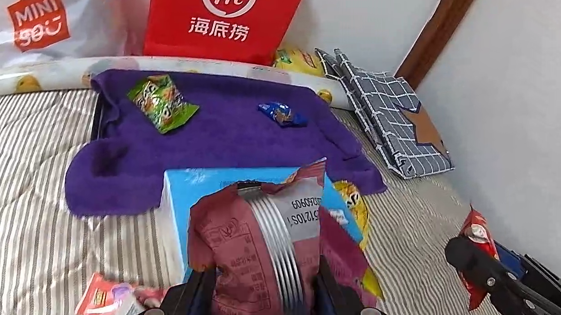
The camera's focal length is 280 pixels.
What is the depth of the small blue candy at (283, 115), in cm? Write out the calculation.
True size ≈ 6.2 cm
Endpoints: (266, 103), (300, 127)
Size in pixels = sqrt((300 - 266)^2 + (127 - 103)^2) = 42 px
Distance = focal length * true size / size in pixels = 280 * 6.2 / 42 = 41.3 cm
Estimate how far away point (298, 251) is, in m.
0.10
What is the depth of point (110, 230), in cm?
21.5
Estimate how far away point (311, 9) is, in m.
0.49
